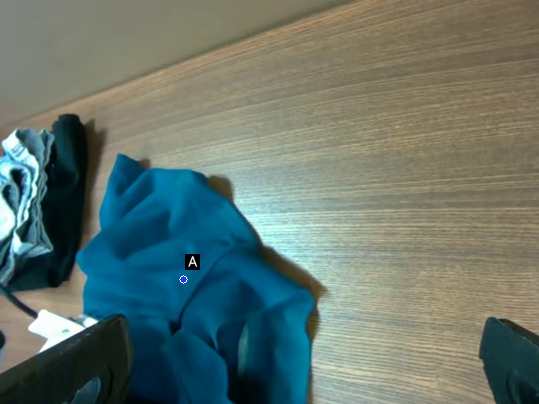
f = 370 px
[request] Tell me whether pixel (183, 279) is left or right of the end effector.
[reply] left
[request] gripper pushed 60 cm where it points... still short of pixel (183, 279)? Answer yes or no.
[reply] no
